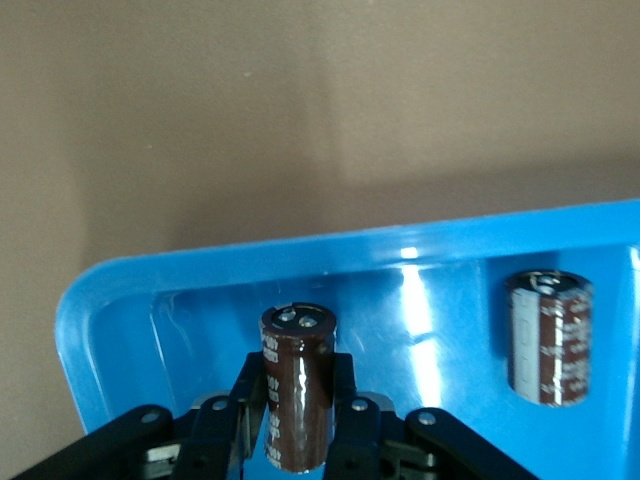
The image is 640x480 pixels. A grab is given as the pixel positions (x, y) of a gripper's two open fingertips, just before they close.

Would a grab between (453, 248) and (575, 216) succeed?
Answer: No

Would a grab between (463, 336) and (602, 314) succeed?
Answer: Yes

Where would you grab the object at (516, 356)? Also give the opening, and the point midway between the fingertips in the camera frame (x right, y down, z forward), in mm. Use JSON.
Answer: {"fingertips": [[472, 329], [594, 322]], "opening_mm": 51, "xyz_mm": [89, 35, 163]}

